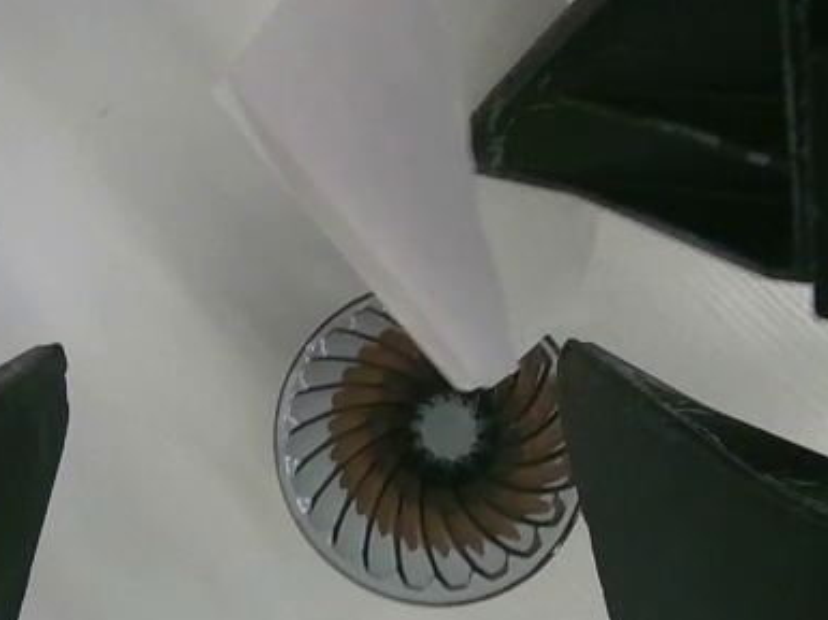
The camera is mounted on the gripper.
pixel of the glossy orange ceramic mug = Not in view.
dripper visible = Yes.
